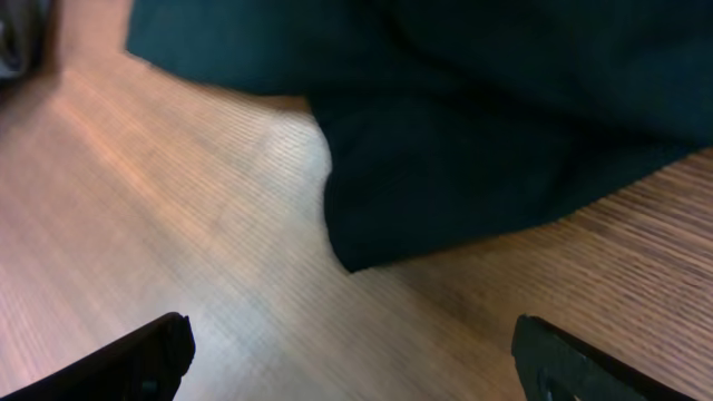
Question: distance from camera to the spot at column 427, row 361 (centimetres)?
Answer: Maybe 12.6 centimetres.

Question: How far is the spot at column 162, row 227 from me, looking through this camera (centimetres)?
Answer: Around 19.9 centimetres.

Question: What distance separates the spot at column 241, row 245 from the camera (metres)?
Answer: The spot at column 241, row 245 sits about 0.172 metres away.

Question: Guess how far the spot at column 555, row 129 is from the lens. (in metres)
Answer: About 0.122 metres.

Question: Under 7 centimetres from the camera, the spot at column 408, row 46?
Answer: nope

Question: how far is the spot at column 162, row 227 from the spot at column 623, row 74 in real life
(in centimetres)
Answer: Straight line: 21.6 centimetres.

